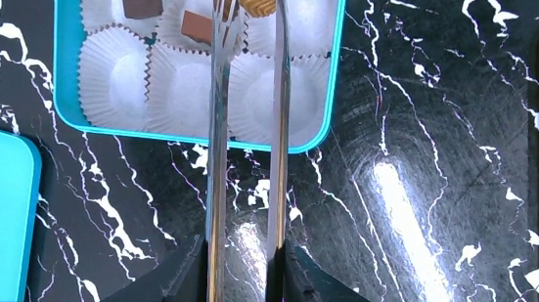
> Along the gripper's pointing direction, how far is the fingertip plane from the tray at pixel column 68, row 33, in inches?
6.9 in
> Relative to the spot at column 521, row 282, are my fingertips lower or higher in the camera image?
higher
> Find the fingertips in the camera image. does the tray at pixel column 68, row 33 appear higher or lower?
higher
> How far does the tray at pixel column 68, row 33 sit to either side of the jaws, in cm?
12.5 cm to the left
